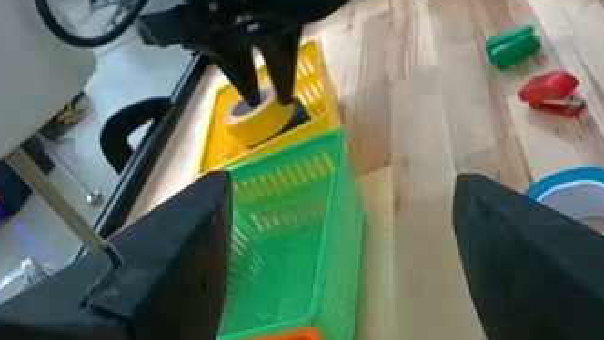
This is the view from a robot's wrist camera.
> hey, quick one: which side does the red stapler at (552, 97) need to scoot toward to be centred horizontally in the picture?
left
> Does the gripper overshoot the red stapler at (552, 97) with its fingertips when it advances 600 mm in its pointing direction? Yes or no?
yes
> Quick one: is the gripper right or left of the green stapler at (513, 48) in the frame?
left
